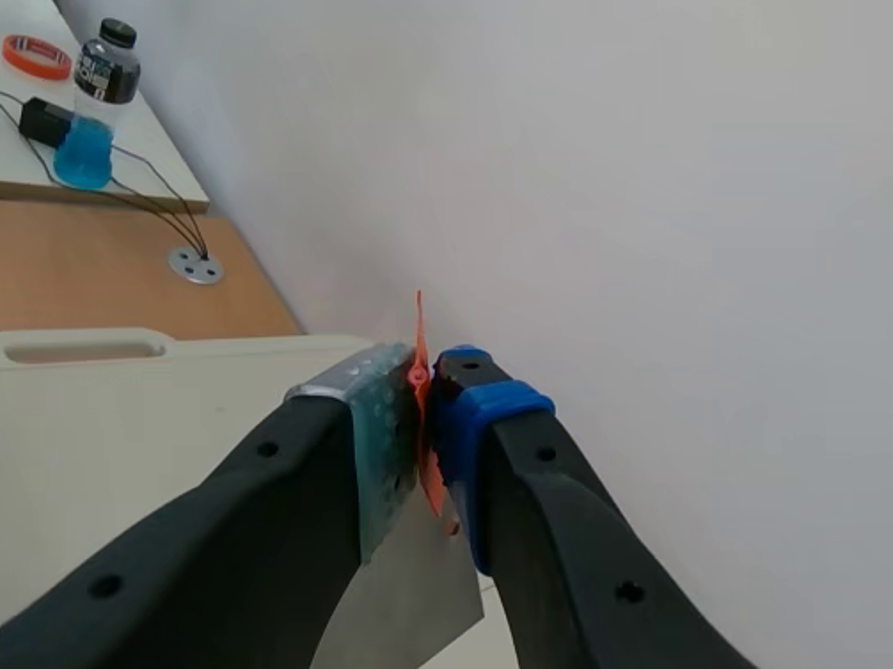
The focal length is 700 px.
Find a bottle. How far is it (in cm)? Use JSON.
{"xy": [107, 71], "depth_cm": 83.3}
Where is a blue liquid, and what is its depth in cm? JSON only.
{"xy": [84, 151], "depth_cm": 90.6}
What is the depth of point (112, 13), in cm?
122.1
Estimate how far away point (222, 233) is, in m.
1.03
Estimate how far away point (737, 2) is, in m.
0.57
